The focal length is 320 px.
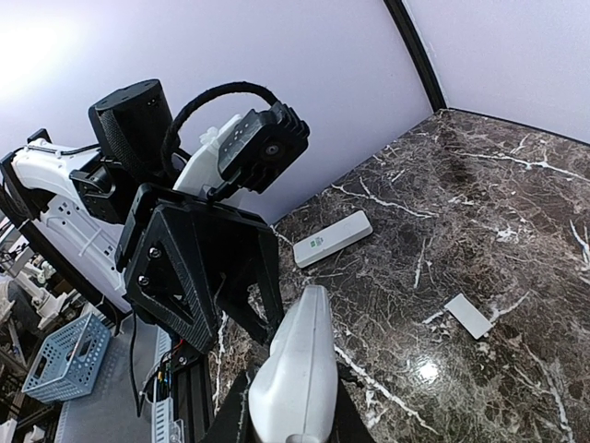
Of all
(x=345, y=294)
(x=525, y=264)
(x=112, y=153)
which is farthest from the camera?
(x=345, y=294)

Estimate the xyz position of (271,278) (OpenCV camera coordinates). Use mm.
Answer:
(-9, 34, 192)

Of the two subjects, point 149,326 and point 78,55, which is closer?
point 78,55

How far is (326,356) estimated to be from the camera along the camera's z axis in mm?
71

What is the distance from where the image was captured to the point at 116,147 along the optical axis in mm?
219

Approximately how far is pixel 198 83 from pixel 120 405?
654 mm

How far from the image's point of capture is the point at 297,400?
58 mm

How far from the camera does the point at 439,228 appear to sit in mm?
421

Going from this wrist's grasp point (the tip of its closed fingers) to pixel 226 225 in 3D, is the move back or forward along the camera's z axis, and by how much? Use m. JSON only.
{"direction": "forward", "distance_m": 0.108}

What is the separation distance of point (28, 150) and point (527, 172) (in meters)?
0.74

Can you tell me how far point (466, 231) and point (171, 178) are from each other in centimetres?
37.3

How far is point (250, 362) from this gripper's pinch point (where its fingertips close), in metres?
0.36

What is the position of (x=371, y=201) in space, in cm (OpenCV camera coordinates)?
(15.6, -3.7, 55.9)

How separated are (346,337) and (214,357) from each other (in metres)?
0.22

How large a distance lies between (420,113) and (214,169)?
27.90 inches

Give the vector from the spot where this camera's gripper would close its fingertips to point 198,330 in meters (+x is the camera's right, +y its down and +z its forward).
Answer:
(-0.043, 0.001, 0.050)

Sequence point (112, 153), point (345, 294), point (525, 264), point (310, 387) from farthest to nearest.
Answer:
point (345, 294)
point (525, 264)
point (112, 153)
point (310, 387)

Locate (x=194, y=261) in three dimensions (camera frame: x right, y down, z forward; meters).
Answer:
(-0.047, 0.020, 0.157)

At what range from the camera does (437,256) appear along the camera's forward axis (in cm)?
38.6

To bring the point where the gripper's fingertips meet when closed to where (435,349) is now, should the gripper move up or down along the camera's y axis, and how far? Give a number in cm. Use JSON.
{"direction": "down", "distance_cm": 8.4}

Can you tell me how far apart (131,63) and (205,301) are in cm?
59.1

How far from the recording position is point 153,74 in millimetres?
552

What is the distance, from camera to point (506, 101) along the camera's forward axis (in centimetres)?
50.1

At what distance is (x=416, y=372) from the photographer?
11.28 inches

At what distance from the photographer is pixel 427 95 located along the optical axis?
71.9cm

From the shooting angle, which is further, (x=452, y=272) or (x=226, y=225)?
(x=452, y=272)

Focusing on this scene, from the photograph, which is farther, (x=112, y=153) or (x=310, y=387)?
(x=112, y=153)
